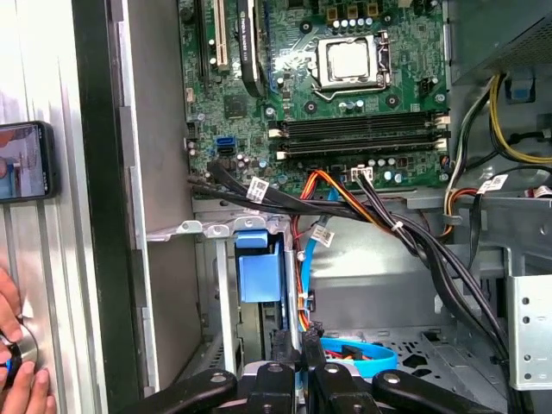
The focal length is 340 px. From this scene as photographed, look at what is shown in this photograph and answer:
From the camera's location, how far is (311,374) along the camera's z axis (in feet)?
0.375

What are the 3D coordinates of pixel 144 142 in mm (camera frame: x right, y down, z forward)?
(-92, -48, 238)

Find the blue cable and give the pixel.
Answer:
(379, 365)

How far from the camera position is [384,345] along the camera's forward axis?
1.079ft

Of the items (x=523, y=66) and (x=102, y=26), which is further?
(x=523, y=66)

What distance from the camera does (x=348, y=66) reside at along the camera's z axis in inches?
12.32

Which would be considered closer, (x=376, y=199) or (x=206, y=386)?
(x=206, y=386)

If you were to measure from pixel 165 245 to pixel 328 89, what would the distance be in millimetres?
202

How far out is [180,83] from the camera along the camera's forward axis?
12.84 inches

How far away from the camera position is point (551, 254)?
0.193 m

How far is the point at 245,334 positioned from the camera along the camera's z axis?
0.646 ft

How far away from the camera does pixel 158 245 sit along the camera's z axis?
0.837 feet

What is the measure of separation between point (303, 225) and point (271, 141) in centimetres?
9.0

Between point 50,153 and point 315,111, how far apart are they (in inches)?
10.81

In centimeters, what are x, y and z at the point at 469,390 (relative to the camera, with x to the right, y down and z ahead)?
(13.6, 12.6, 23.8)

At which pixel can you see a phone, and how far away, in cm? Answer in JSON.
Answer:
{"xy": [26, 159], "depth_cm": 35.0}

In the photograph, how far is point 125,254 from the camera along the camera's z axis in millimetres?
178

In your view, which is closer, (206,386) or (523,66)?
(206,386)

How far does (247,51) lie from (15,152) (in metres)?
0.274
